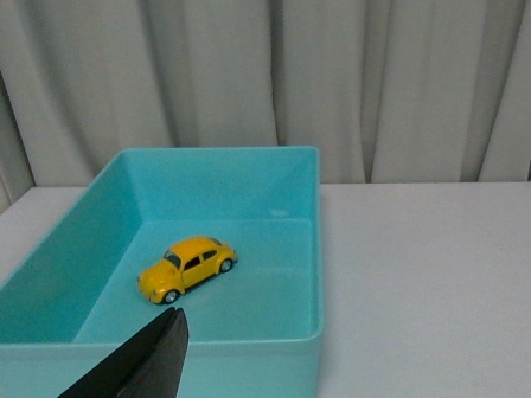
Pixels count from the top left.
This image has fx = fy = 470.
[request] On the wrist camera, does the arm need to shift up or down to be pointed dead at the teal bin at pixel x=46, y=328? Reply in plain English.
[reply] In the camera picture, the vertical way to aim at the teal bin is down.
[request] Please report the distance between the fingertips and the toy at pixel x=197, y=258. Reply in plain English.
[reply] Right now, the toy at pixel x=197, y=258 is 15.3 in from the gripper tips.
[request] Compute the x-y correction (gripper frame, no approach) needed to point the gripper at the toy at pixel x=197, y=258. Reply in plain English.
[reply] The sideways and vertical offset from the gripper's axis to the toy at pixel x=197, y=258 is 5.3 in left and 8.0 in down.
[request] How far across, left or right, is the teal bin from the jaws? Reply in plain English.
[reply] The side-to-side move that centers the gripper on the teal bin is 9.7 in left.
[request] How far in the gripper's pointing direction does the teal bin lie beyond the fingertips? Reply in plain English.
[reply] Only counting the approach direction, the teal bin is forward of the fingertip plane by 8.6 in.
